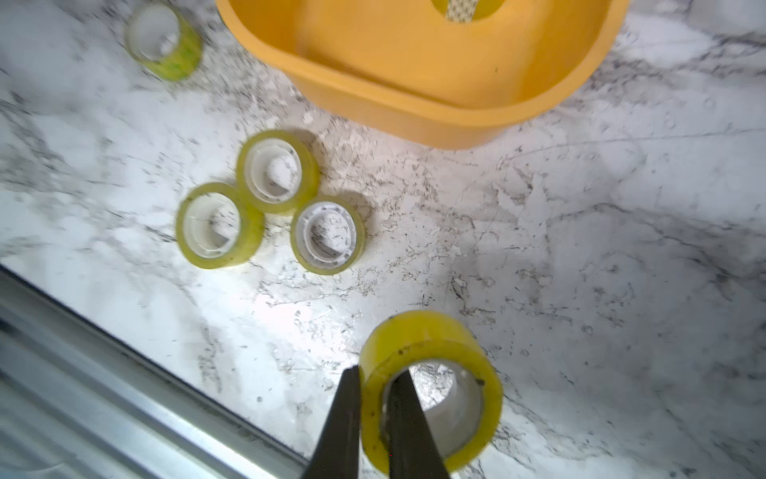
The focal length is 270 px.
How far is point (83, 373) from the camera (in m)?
0.183
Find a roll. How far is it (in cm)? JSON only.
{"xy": [219, 223], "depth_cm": 17.9}
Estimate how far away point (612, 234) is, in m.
0.153
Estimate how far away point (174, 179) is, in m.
0.184
